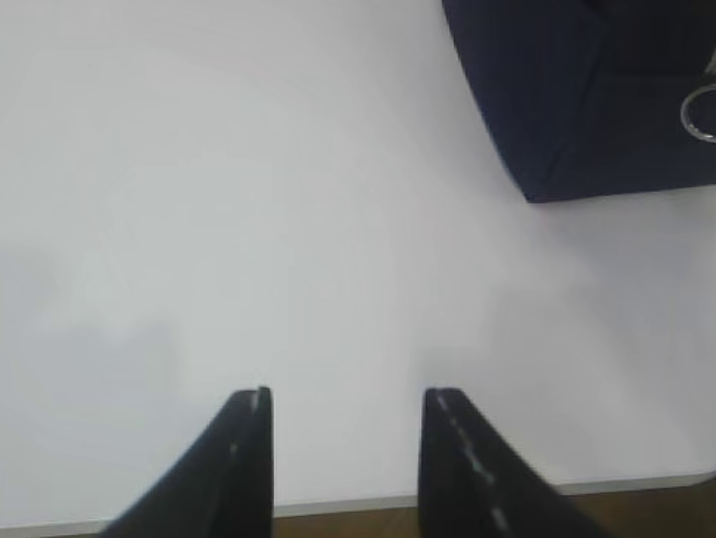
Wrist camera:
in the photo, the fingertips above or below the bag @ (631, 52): below
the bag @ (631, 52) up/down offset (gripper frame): 4 cm up
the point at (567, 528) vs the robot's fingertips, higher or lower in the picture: lower
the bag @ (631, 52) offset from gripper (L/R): 13 cm right
